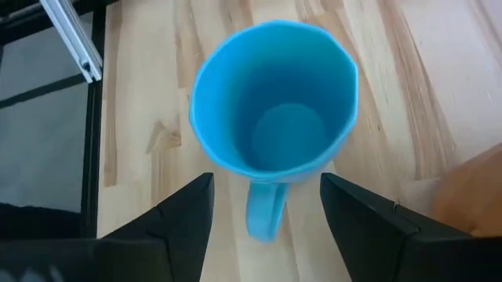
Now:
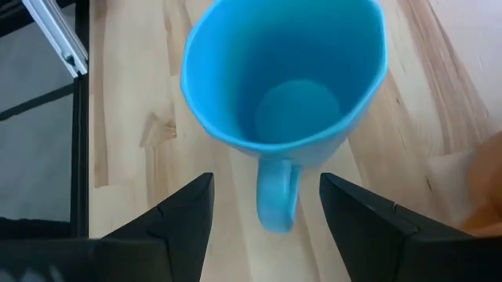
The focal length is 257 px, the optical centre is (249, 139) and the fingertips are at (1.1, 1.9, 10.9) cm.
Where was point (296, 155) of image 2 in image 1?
[283, 180]
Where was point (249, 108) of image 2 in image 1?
[248, 128]
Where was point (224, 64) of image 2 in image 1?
[229, 94]
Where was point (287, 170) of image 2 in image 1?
[273, 192]
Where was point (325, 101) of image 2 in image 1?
[314, 125]
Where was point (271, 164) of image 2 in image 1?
[260, 187]
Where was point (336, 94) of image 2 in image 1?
[322, 118]
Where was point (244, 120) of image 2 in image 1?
[241, 142]
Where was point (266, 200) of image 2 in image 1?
[254, 213]
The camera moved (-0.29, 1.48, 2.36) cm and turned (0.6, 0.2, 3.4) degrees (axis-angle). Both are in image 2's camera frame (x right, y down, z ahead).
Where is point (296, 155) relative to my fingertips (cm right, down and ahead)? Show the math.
Match in image 1: (283, 180)
Lens distortion: small
Corrected for the turn = (283, 180) rotated by (-0.6, -0.2, -3.4) degrees = (285, 181)
Shift in y = 181 - 155 = 26 px
Pixels from centre = 181 - 139 = 42 px
Depth = (focal length * move down - pixels from centre * move ahead) / shift = (257 * 1.48 - 42 * 2.36) / 26 = (380.36 - 99.12) / 26 = 281.24 / 26 = 10.8 cm
Right of the camera = (x - centre x) * depth / focal length = (296 - 249) * 10.8 / 257 = 2.0 cm
Down from the camera = (y - centre y) * depth / focal length = (155 - 139) * 10.8 / 257 = 0.7 cm
Offset = (right, down, depth) - fingertips = (2.0, 0.7, 10.8) - (1.1, 1.9, 10.9) = (0.9, -1.2, -0.1) cm
Is that point where the fingertips would close? maybe
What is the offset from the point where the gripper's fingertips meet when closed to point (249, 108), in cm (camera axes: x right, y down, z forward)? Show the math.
Match in image 1: (248, 128)
Lens distortion: small
Corrected for the turn = (248, 128) rotated by (-0.6, -0.2, -3.4) degrees = (247, 131)
Shift in y = 131 - 108 = 23 px
Pixels from centre = 131 - 139 = -8 px
Depth = (focal length * move down - pixels from centre * move ahead) / shift = (257 * 1.48 - (-8) * 2.36) / 23 = (380.36 - (-18.88)) / 23 = 399.24 / 23 = 17.4 cm
Right of the camera = (x - centre x) * depth / focal length = (249 - 249) * 17.4 / 257 = 0.0 cm
Down from the camera = (y - centre y) * depth / focal length = (108 - 139) * 17.4 / 257 = -2.1 cm
Offset = (right, down, depth) - fingertips = (0.0, -2.1, 17.4) - (1.1, 1.9, 10.9) = (-1.1, -4.0, 6.5) cm
Is that point where the fingertips would close? no
